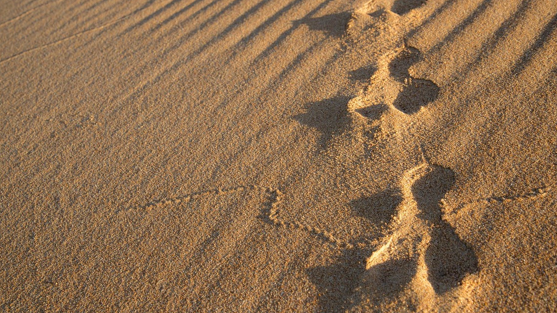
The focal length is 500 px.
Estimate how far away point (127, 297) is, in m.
0.591
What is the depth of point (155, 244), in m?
0.641
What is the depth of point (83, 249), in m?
0.650
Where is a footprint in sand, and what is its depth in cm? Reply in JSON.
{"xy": [421, 238], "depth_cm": 58.5}
